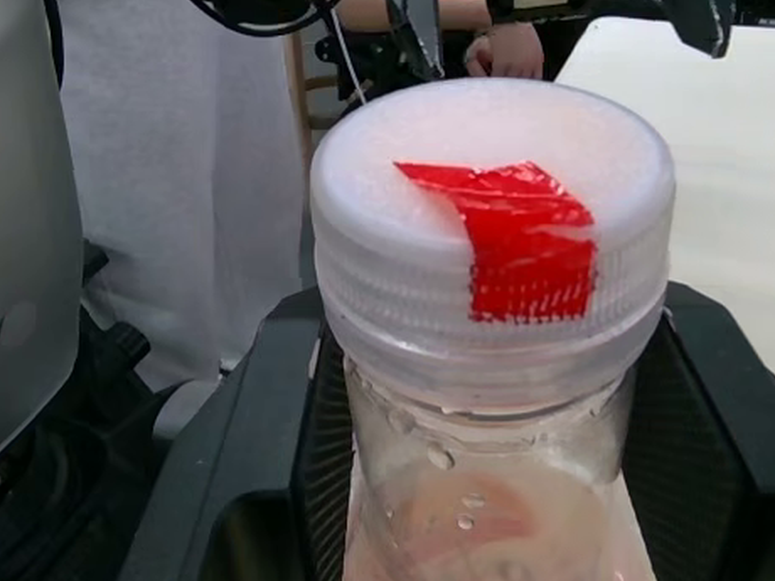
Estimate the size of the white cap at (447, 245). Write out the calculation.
Actual size ≈ 3.4 cm
Opposite edges: (317, 245), (668, 245)
Size in the image = 668 - 317 = 351 px
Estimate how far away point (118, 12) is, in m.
0.66
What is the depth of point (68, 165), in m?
0.28
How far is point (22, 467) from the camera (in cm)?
32.9
